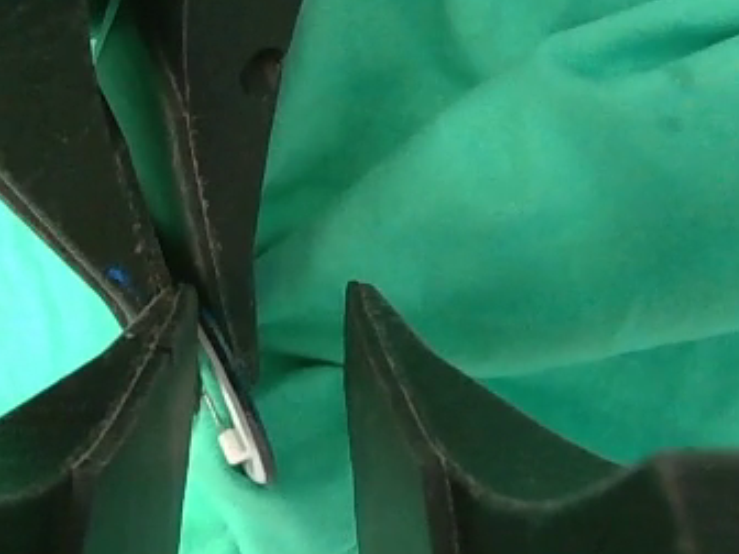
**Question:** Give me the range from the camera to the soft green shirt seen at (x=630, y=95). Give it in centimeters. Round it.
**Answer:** 17

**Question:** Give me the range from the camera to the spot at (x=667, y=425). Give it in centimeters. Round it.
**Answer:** 20

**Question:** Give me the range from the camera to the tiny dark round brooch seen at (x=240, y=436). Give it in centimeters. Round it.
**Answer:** 16

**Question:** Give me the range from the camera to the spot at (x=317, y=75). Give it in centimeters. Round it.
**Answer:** 21

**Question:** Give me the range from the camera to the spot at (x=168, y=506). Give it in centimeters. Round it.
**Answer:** 11

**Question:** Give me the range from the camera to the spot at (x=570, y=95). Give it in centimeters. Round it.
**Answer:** 18

